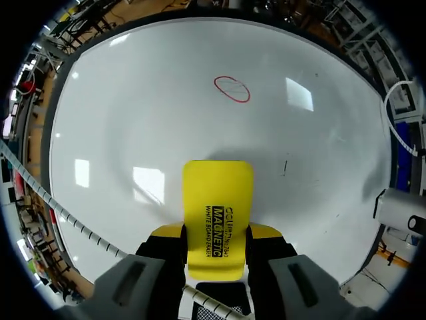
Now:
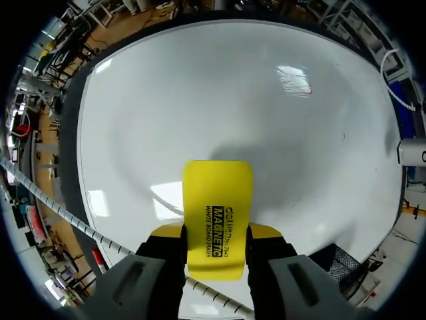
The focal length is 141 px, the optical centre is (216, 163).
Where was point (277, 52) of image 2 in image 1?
[221, 51]
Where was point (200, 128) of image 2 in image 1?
[114, 128]
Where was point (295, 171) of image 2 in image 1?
hidden
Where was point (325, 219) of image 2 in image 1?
hidden
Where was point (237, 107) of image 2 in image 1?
[144, 112]
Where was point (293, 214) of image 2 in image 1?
hidden
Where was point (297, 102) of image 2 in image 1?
[214, 110]
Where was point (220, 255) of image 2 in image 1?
moved
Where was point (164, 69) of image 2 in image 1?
[112, 70]
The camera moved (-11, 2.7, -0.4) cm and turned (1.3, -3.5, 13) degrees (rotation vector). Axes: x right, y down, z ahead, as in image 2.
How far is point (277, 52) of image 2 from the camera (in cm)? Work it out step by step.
Same point in image 1: (221, 51)
Lens distortion: too large to triangulate
Depth by eye ≈ 14.8 cm
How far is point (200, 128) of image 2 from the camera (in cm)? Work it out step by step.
Same point in image 1: (114, 128)
Lens distortion: too large to triangulate
Depth by eye ≈ 15.3 cm
